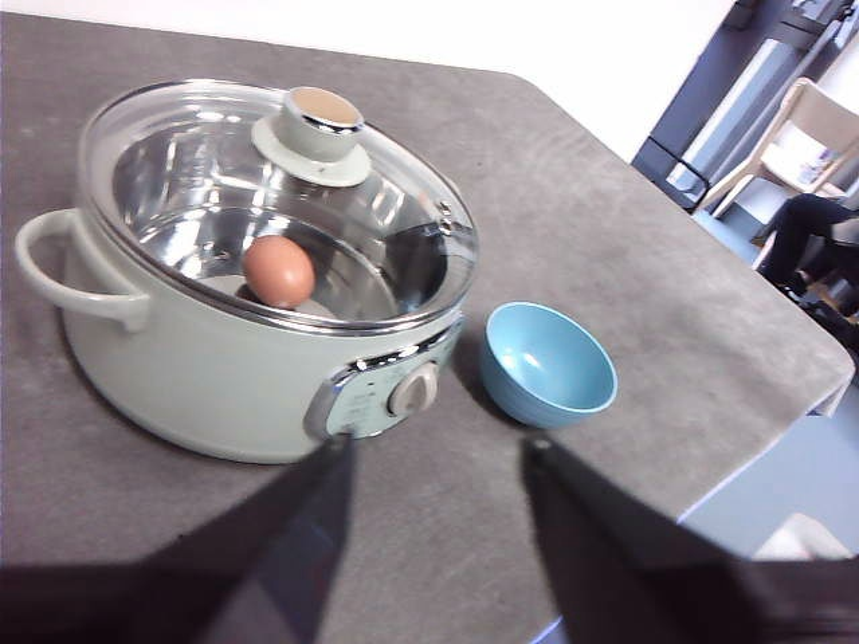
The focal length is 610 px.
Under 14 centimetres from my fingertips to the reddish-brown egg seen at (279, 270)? No.
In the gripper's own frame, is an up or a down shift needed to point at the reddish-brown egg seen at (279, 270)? Down.
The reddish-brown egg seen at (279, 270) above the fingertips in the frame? Yes.
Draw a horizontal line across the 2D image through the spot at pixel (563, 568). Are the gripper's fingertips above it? Yes.
